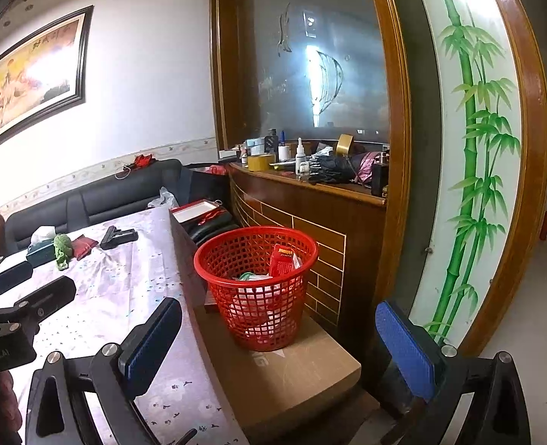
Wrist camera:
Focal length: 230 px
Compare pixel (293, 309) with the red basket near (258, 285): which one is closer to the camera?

red basket near (258, 285)

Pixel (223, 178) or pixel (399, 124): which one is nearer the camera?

pixel (399, 124)

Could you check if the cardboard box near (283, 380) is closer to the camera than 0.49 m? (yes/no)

Yes.

